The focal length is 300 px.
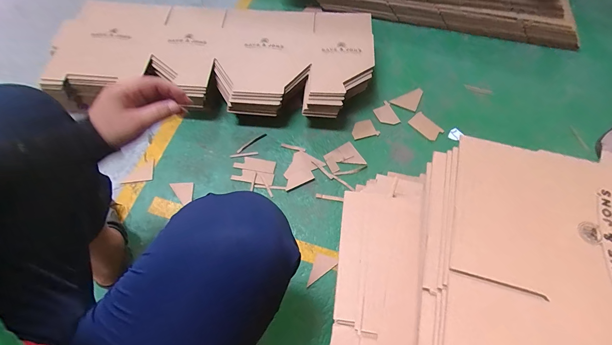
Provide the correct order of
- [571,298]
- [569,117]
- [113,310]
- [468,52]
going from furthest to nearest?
[468,52] → [569,117] → [113,310] → [571,298]

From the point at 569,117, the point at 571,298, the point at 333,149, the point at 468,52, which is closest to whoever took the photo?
the point at 571,298

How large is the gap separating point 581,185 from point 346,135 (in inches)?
24.33

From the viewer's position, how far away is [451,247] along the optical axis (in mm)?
336

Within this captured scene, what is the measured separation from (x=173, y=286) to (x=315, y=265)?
0.455 meters

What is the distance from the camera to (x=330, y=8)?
122.0cm

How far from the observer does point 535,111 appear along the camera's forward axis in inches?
41.45

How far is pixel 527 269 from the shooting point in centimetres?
32.1

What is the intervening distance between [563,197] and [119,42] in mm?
1213

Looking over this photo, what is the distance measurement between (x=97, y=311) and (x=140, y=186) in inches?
21.15

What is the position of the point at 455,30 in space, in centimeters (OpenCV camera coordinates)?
(62.5, -59.4, 123.5)

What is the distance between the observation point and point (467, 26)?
1.217m

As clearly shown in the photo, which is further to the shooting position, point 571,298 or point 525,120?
point 525,120

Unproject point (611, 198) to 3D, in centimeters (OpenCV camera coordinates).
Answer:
(37.2, 3.1, 36.0)

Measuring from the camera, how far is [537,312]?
305mm

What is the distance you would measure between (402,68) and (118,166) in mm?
998

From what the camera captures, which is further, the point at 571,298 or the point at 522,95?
the point at 522,95

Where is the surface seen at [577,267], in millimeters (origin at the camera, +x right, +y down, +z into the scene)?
(295, 103, 321)

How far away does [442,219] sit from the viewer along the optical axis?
357mm

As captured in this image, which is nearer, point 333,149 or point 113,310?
point 113,310

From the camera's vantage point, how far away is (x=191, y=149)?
901 millimetres

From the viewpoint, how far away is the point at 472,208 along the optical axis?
35.0 cm

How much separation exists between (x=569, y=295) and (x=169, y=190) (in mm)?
842
